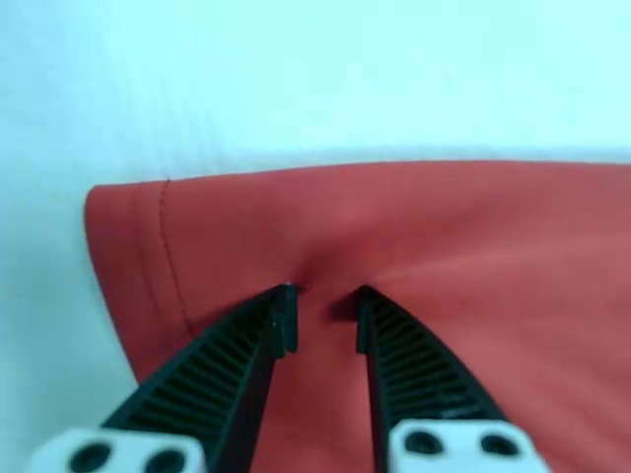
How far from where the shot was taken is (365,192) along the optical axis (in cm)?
12.3

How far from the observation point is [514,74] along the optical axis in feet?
0.418

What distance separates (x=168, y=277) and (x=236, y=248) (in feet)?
0.070

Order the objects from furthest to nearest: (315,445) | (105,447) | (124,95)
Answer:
(315,445), (124,95), (105,447)

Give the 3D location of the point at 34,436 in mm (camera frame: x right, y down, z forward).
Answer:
(-95, 67, 150)

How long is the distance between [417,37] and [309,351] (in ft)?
0.322

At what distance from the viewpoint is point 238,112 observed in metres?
0.124

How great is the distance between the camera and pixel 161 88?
0.120 metres

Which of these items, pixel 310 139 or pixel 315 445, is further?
pixel 315 445

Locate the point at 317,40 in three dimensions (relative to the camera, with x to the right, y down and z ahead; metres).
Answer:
(0.001, -0.053, 0.120)

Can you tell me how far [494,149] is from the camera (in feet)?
0.439

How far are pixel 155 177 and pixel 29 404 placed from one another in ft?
0.293

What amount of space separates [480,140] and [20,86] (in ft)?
0.419

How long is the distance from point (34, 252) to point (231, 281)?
0.189 ft

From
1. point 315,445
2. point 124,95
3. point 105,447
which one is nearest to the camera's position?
point 105,447

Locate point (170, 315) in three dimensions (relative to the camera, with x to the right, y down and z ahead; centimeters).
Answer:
(-4.3, 2.3, 13.3)

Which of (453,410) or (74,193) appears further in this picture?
(74,193)

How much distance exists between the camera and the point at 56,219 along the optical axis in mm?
127

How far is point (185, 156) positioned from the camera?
12.6 centimetres

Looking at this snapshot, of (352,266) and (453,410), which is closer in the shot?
(453,410)

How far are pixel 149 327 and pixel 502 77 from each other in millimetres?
126

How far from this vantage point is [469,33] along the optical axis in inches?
4.84

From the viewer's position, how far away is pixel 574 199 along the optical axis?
0.134 m
